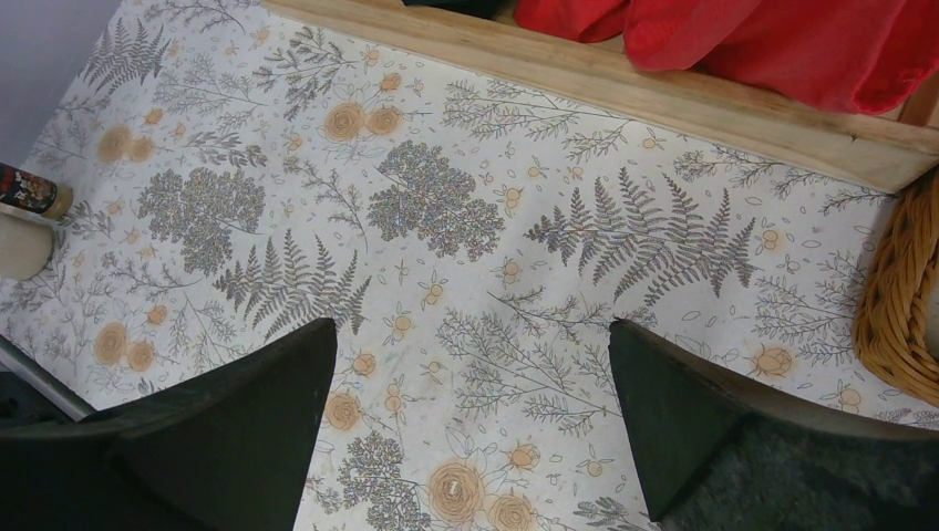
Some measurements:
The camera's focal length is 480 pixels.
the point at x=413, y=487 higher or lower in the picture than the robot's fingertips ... Lower.
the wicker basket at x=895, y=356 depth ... 235 mm.
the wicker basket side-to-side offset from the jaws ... Right 209 mm.
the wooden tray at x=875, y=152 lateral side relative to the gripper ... Right.
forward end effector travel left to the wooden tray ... 150 mm.
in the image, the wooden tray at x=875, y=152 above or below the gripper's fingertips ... Above.
